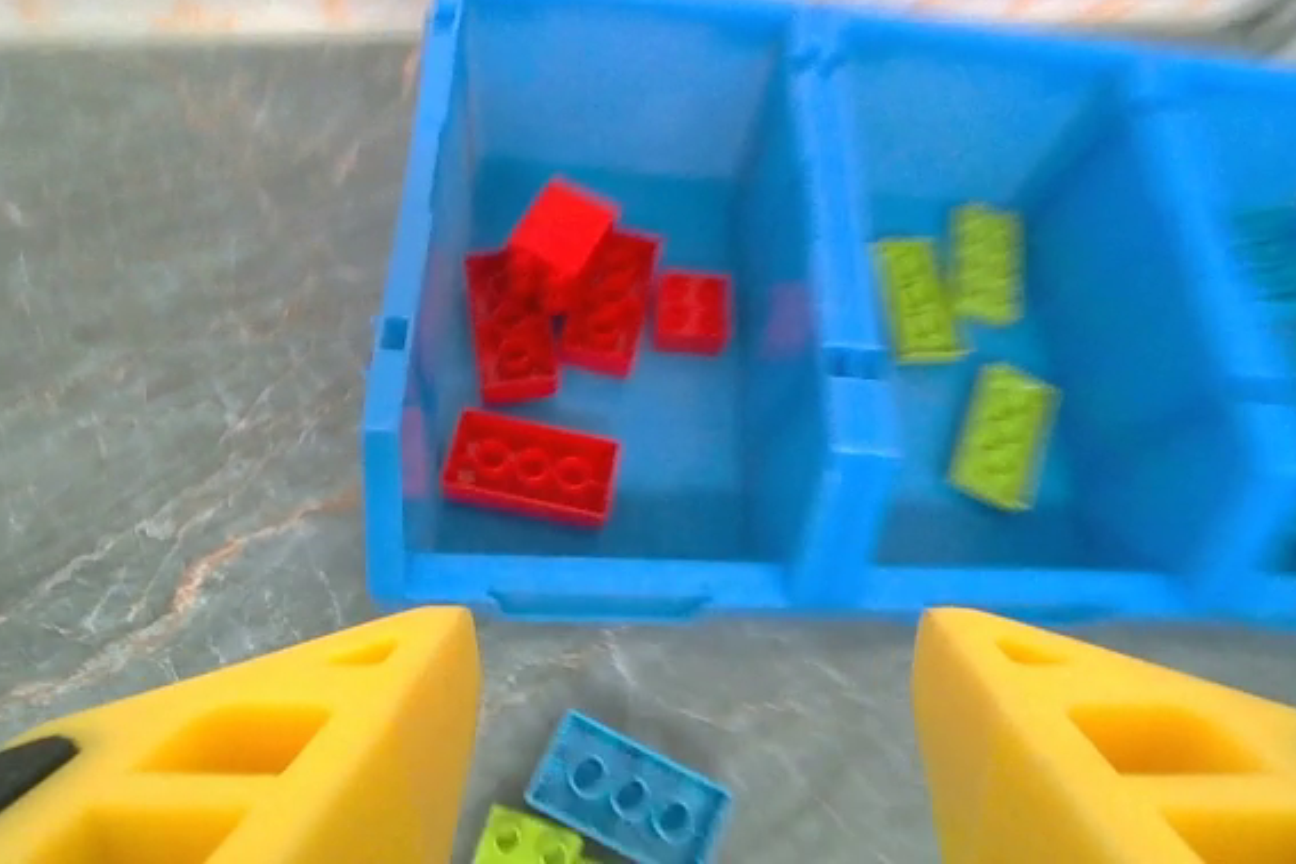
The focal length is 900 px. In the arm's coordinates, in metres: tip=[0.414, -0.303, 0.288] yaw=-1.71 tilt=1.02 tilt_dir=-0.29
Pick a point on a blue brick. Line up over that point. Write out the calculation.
Blue brick: pixel (606, 785)
Where the gripper would land: (533, 795)
Offset right in the image: about 0.024 m
Offset up in the image: about 0.003 m
Image right, in the arm's axes = (cos(yaw), sin(yaw)) = (cos(-1.71), sin(-1.71)) = (-0.139, -0.990)
Image up, in the arm's axes = (-sin(yaw), cos(yaw)) = (0.990, -0.139)
Move = offset right * image right + offset up * image up = 0.024 * (-0.139, -0.990) + 0.003 * (0.990, -0.139) = (0.000, -0.024) m
New position = tip + move = (0.414, -0.303) + (0.000, -0.024) = (0.414, -0.327) m
Length of the move = sqrt(0.000^2 + (-0.024)^2) = 0.024 m
Lined up to begin with (within 0.02 m)? 0.024 >= 0.02, so no
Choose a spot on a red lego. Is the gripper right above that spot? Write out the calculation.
Red lego: pixel (515, 465)
Where the gripper would land: (533, 795)
Offset right in the image: about -0.017 m
Offset up in the image: about 0.113 m
Image right, in the arm's axes = (cos(yaw), sin(yaw)) = (cos(-1.71), sin(-1.71)) = (-0.139, -0.990)
Image up, in the arm's axes = (-sin(yaw), cos(yaw)) = (0.990, -0.139)
Move = offset right * image right + offset up * image up = -0.017 * (-0.139, -0.990) + 0.113 * (0.990, -0.139) = (0.114, 0.001) m
New position = tip + move = (0.414, -0.303) + (0.114, 0.001) = (0.528, -0.302) m
Length of the move = sqrt(0.114^2 + 0.001^2) = 0.114 m
Lined up (within 0.02 m)? 0.114 >= 0.02, so no
